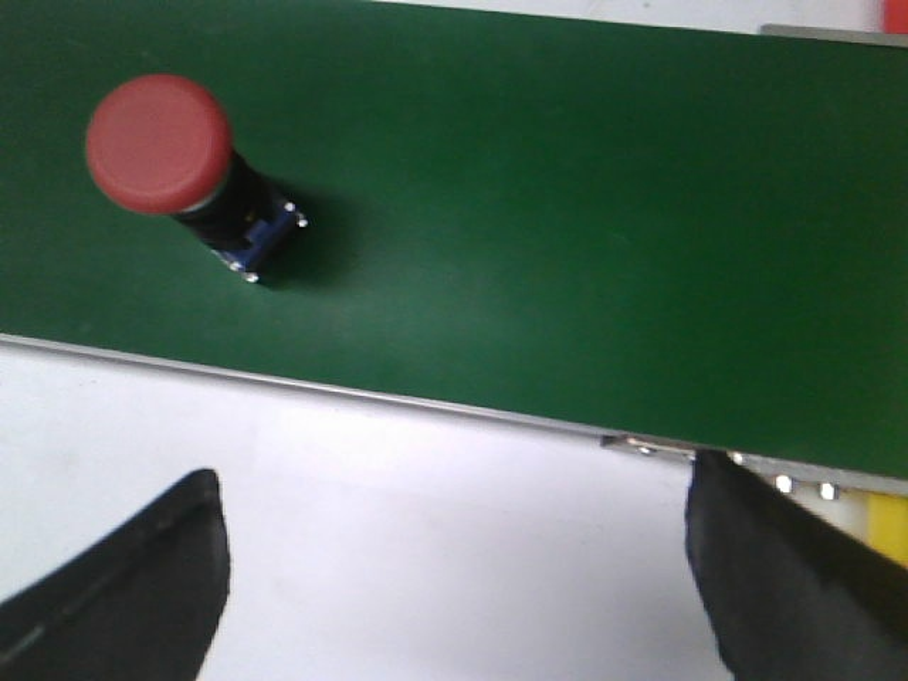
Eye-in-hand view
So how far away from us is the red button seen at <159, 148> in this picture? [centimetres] Around 17.7 cm.
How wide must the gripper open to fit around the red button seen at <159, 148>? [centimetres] Around 3.6 cm.
